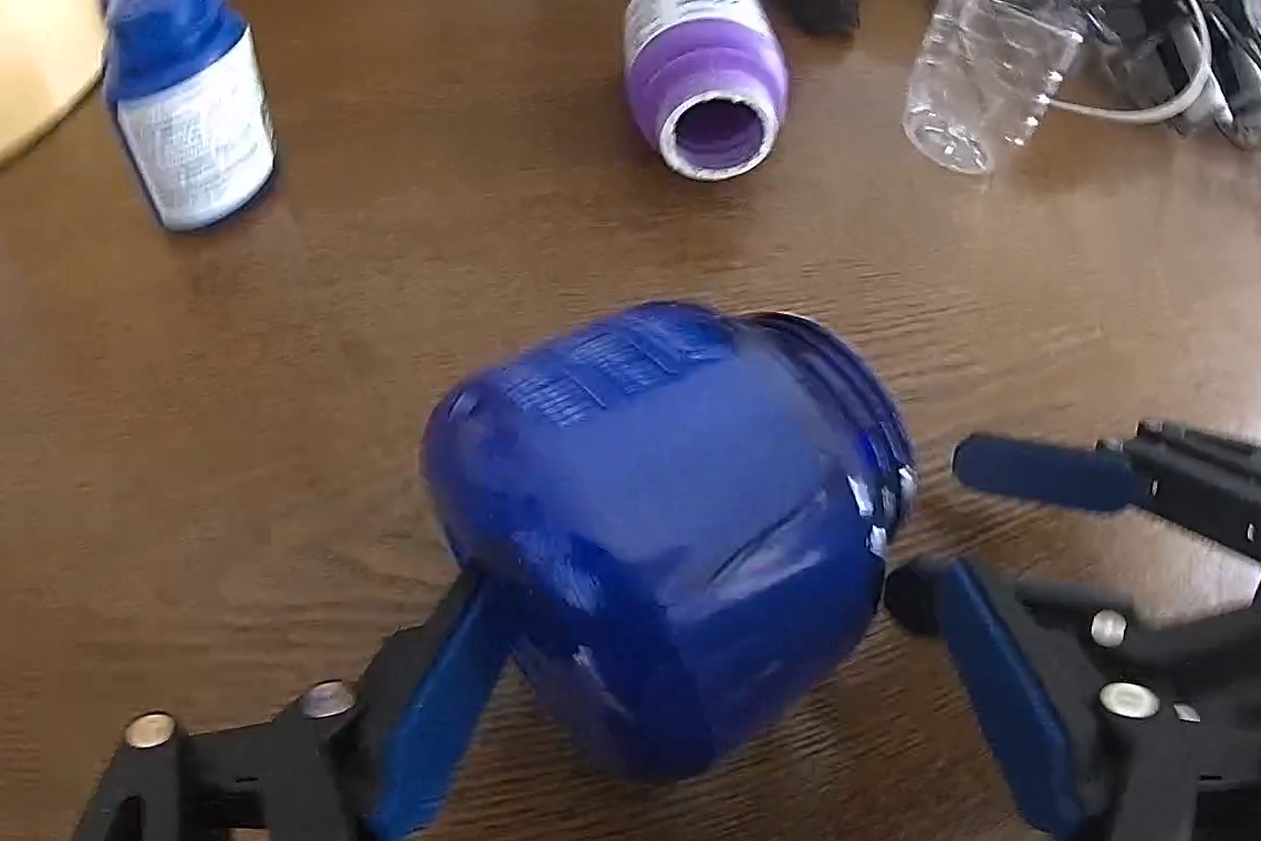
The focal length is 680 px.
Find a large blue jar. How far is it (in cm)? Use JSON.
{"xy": [678, 489], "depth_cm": 9.2}
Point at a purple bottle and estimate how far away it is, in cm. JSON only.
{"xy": [704, 54], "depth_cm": 22.4}
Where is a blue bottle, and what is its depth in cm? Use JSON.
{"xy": [180, 64], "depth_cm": 15.6}
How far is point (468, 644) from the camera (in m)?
0.081
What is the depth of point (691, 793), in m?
0.146
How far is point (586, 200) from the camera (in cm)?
24.9
